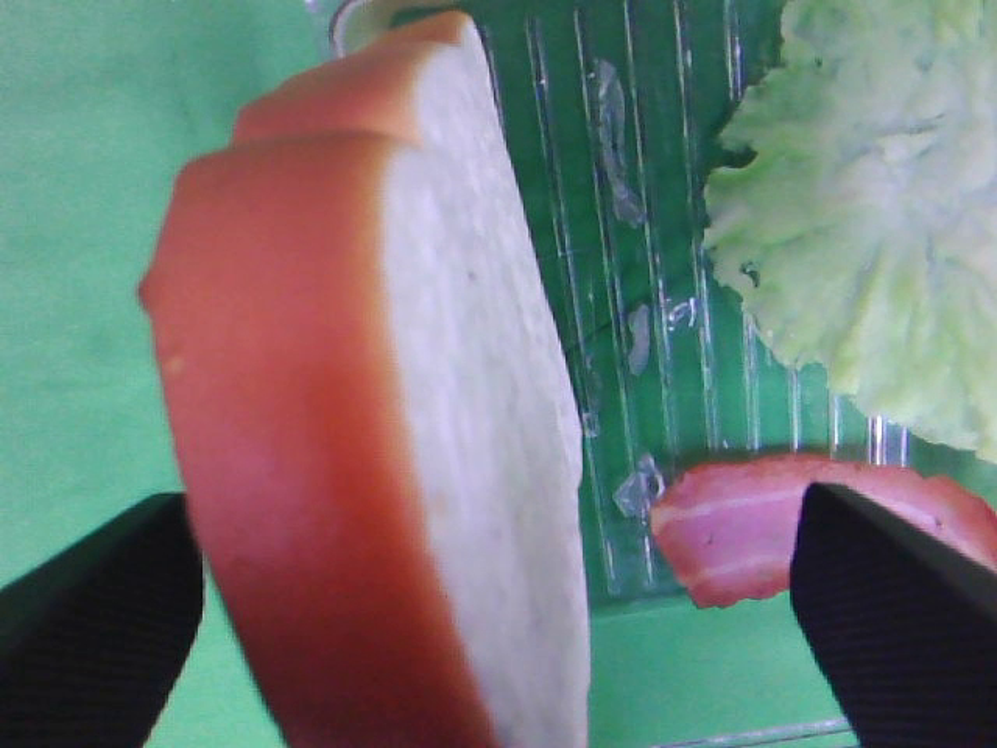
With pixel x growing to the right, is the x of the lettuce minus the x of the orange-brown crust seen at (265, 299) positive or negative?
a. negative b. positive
b. positive
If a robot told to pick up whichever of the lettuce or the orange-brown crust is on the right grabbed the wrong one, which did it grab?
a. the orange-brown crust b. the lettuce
a. the orange-brown crust
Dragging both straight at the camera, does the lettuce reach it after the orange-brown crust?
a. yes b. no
a. yes
